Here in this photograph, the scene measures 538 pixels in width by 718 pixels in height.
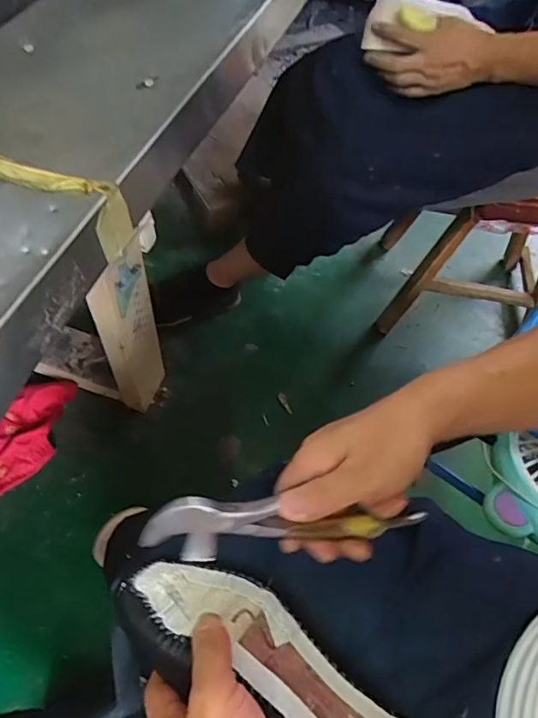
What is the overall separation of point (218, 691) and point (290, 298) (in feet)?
3.322

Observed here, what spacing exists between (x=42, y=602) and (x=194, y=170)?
1007mm

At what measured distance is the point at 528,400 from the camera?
336 mm

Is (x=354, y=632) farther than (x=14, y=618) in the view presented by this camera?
No

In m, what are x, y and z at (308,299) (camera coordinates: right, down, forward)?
(0.098, -0.147, 1.252)

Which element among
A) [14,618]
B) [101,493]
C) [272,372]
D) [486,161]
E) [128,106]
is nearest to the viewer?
[128,106]

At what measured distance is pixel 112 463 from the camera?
1061mm

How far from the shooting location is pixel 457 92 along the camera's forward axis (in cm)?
78.2

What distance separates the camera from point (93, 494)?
98.1 centimetres

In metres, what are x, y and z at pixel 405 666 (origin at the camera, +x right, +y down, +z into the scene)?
(0.096, 0.216, 0.358)

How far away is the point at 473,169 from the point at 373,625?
670mm

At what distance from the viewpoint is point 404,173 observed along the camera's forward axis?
0.789m

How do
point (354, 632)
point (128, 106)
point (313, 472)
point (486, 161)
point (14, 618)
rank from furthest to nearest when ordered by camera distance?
point (14, 618) → point (486, 161) → point (128, 106) → point (354, 632) → point (313, 472)

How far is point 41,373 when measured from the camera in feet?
3.388

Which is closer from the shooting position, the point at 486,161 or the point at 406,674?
the point at 406,674

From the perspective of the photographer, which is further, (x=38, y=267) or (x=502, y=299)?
(x=502, y=299)

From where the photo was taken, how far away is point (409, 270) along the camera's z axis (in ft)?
4.354

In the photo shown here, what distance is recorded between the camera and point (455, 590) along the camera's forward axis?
387 millimetres

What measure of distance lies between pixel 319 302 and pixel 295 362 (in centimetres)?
19.2

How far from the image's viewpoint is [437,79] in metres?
0.764

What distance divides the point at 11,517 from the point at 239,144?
112.6cm

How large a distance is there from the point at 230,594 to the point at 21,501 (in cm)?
71.7

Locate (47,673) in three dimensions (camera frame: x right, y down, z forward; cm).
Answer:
(-34.2, 48.5, 78.6)
